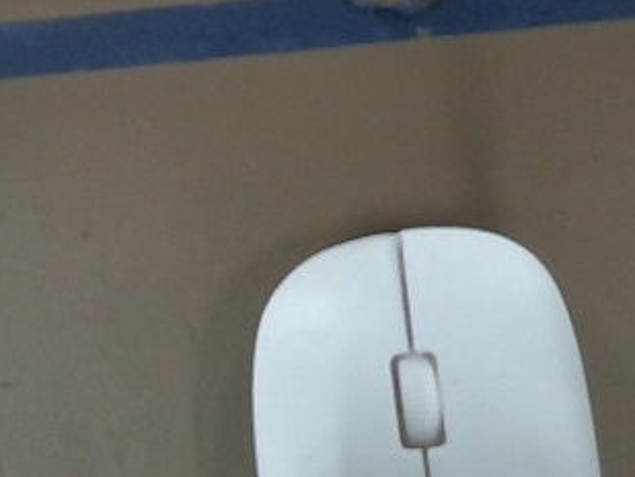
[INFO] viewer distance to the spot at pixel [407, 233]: 16.1 centimetres
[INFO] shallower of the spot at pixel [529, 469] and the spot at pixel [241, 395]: The spot at pixel [529, 469]
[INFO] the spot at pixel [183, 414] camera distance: 18.4 centimetres
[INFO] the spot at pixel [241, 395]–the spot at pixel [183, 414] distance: 1.1 centimetres
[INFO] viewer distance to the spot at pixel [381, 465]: 15.6 centimetres
